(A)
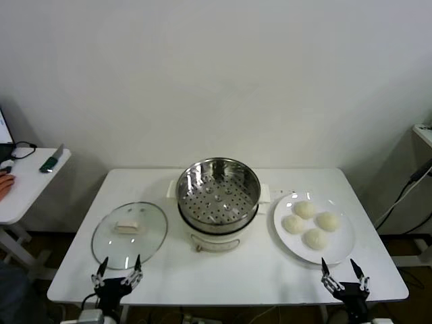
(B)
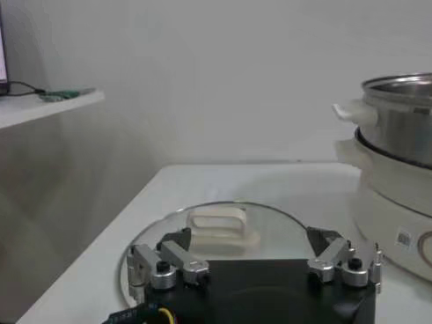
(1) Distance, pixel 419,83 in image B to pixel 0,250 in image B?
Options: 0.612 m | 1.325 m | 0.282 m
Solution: 1.325 m
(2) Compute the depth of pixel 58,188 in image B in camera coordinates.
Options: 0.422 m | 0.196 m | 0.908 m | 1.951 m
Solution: 0.908 m
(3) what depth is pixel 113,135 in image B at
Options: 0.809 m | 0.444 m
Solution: 0.809 m
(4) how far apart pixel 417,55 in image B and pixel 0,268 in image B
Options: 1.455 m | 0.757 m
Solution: 1.455 m
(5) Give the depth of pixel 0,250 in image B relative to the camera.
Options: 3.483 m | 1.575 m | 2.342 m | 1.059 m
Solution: 1.059 m
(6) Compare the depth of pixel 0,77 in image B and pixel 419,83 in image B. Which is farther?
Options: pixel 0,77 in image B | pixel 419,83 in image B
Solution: pixel 0,77 in image B
